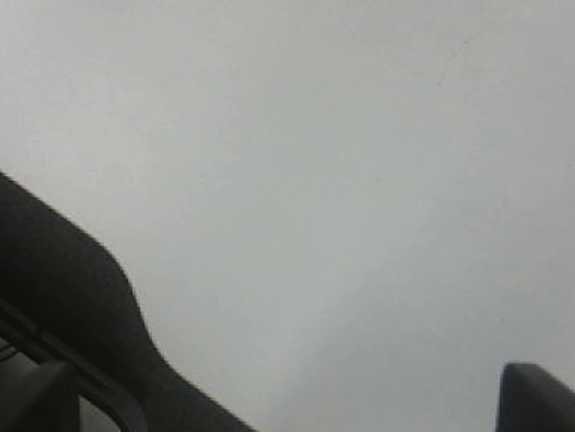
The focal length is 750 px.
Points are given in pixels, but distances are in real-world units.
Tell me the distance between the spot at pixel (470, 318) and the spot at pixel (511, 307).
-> 0.7 inches.
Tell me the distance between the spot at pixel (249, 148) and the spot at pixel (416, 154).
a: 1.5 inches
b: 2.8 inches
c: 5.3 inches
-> b
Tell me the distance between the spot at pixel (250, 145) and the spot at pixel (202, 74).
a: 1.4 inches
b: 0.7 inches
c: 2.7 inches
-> a
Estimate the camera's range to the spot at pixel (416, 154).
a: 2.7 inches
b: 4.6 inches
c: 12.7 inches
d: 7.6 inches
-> c
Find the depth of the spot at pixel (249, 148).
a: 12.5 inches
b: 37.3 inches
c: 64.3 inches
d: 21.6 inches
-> a
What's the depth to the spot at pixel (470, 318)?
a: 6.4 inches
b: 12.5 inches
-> b
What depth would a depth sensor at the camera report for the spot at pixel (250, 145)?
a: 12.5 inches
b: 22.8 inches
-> a
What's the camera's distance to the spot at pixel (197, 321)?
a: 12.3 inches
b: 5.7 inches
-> a
